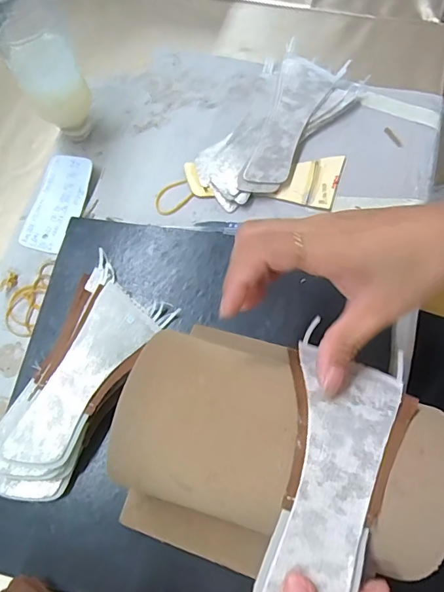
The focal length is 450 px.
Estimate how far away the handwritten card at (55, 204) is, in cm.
45.5
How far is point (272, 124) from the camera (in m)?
0.450
